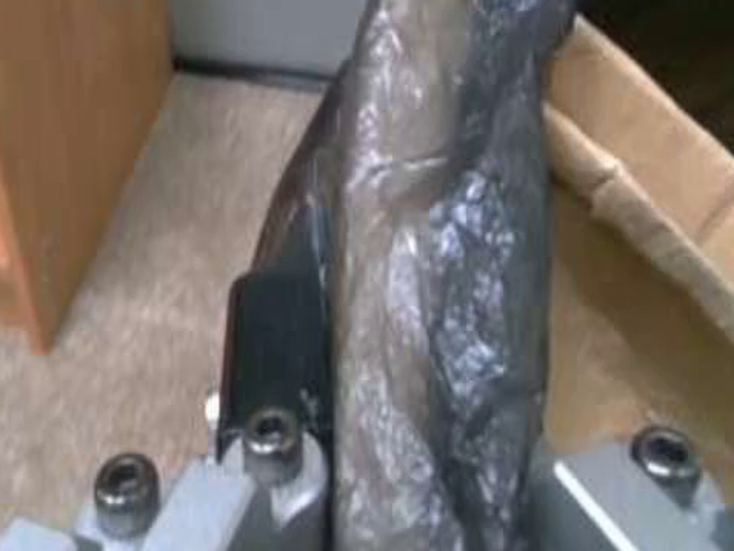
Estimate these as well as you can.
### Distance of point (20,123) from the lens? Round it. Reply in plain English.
Point (20,123) sits about 0.49 metres away.

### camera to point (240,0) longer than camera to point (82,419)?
Yes.

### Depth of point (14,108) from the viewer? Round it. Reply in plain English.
I'd estimate 0.48 metres.

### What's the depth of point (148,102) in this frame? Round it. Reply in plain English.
0.72 metres or so.

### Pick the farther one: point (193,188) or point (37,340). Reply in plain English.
Point (193,188), by depth.

